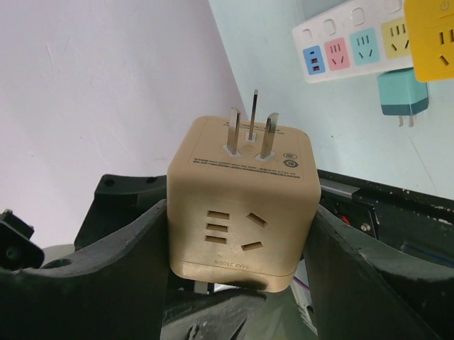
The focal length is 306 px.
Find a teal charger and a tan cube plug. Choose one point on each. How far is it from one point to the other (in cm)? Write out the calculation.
Teal charger: pixel (402, 94), depth ≈ 30.9 cm
Tan cube plug: pixel (241, 184), depth ≈ 10.5 cm
Difference in the image plane ≈ 18.5 cm
Depth difference = 30.9 - 10.5 = 20.4 cm
Total distance = √(difference in the image plane² + depth difference²) = √(18.5² + 20.4²) = 27.5 cm
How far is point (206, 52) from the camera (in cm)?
72.3
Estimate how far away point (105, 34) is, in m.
0.633
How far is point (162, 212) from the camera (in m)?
0.122
